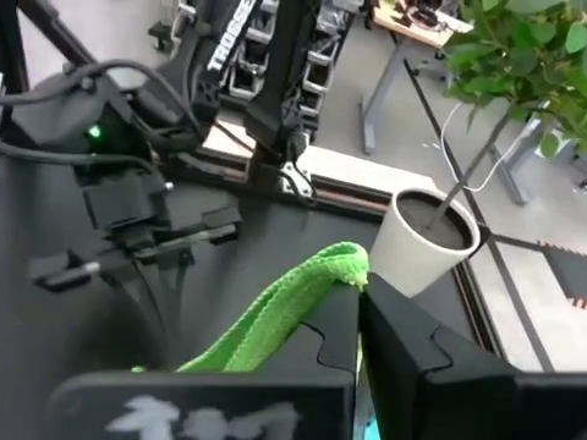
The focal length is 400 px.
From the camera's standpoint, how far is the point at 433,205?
22.42 inches

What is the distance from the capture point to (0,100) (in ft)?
1.003

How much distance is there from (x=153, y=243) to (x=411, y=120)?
2.833 metres

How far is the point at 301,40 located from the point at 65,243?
38.4 cm

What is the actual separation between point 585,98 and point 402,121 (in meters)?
2.614

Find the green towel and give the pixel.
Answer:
[335, 263]

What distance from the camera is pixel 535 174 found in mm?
2906

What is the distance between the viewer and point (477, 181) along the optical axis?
2.565m

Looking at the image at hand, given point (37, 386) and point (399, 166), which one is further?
point (399, 166)

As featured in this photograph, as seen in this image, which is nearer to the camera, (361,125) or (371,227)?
(371,227)

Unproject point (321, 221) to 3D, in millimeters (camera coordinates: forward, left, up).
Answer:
(655, -46, -3)

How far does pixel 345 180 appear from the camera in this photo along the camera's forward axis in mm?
736

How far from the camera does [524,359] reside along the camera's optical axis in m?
1.637

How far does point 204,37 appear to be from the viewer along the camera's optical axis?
0.384 metres

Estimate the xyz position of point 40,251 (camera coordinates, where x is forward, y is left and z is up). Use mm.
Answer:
(476, 294, -36)

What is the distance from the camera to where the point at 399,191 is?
0.543 meters

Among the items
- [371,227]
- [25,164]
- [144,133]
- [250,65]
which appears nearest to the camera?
[144,133]

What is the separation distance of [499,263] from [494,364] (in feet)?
7.477
